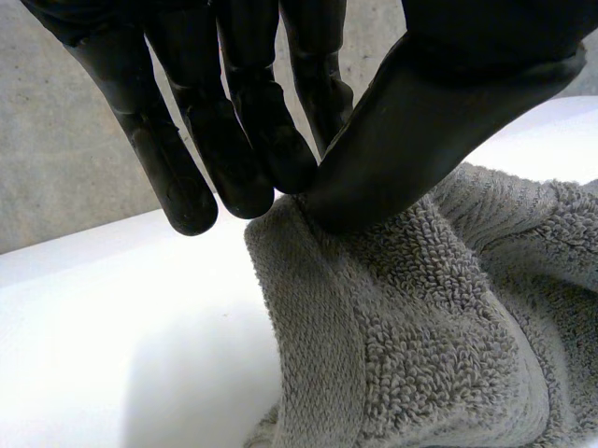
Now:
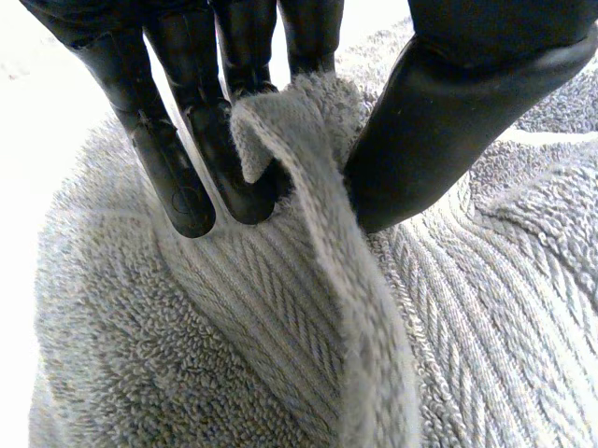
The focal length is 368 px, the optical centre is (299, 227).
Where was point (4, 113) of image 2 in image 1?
[113, 244]
